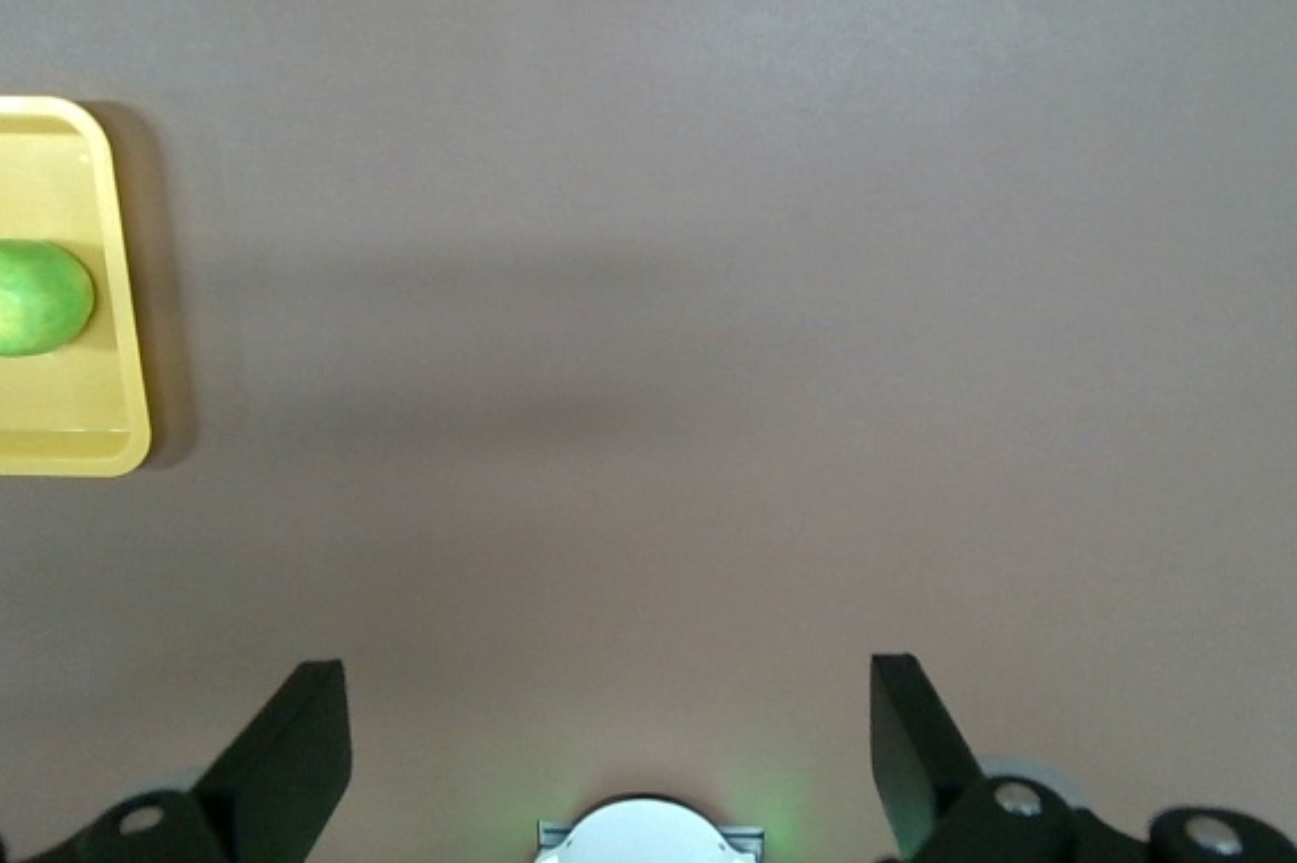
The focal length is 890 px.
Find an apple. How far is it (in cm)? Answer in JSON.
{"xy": [12, 294], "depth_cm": 56.1}
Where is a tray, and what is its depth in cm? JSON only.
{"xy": [17, 164], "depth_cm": 60.3}
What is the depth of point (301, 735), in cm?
13.0
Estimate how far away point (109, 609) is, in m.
0.696
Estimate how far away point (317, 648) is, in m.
0.699
